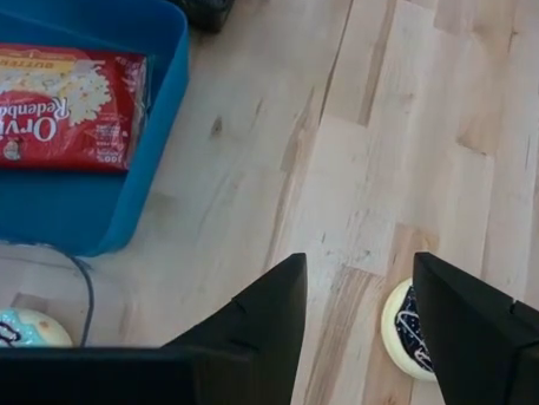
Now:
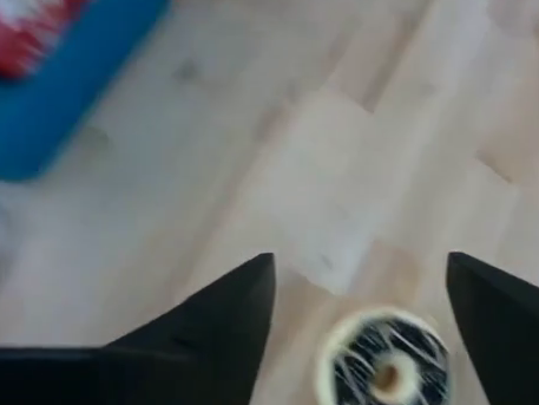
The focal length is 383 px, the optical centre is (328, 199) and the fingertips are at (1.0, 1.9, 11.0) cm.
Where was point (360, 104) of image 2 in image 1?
[356, 122]
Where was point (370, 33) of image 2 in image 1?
[350, 63]
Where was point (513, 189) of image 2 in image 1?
[489, 160]
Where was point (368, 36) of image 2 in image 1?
[349, 65]
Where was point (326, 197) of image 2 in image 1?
[351, 202]
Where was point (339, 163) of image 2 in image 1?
[353, 173]
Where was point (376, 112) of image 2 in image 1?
[370, 126]
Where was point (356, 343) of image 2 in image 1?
[406, 307]
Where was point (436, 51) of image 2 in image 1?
[405, 65]
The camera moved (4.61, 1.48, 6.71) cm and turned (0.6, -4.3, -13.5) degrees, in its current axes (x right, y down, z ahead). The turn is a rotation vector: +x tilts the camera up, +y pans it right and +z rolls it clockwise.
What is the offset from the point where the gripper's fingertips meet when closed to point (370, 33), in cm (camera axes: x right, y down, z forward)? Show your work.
Same point in image 1: (350, 63)
Lens distortion: small
Without the rotation = (350, 63) rotated by (-0.6, 4.3, 13.5) degrees = (410, 78)
Parallax in y = 78 - 33 = 45 px
Pixels from centre = 78 - 199 = -121 px
Depth = (focal length * move down - pixels from centre * move ahead) / parallax = (383 * 1.48 - (-121) * 6.71) / 45 = (566.84 - (-811.91)) / 45 = 1378.75 / 45 = 30.6 cm
Right of the camera = (x - centre x) * depth / focal length = (370 - 328) * 30.6 / 383 = 3.4 cm
Down from the camera = (y - centre y) * depth / focal length = (33 - 199) * 30.6 / 383 = -13.3 cm
From the fingertips = (right, down, depth) - fingertips = (3.4, -13.3, 30.6) - (1.0, 1.9, 11.0) = (2.4, -15.2, 19.6) cm
Between the fingers? no
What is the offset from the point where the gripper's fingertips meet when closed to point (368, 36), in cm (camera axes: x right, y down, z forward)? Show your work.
Same point in image 1: (349, 65)
Lens distortion: small
Without the rotation = (349, 65) rotated by (-0.6, 4.3, 13.5) degrees = (408, 80)
Parallax in y = 80 - 36 = 44 px
Pixels from centre = 80 - 199 = -119 px
Depth = (focal length * move down - pixels from centre * move ahead) / parallax = (383 * 1.48 - (-119) * 6.71) / 44 = (566.84 - (-798.49)) / 44 = 1365.33 / 44 = 31.0 cm
Right of the camera ≈ 3.2 cm
Down from the camera ≈ -13.3 cm
From the fingertips = (right, down, depth) - fingertips = (3.2, -13.3, 31.0) - (1.0, 1.9, 11.0) = (2.2, -15.2, 20.0) cm
Between the fingers? no
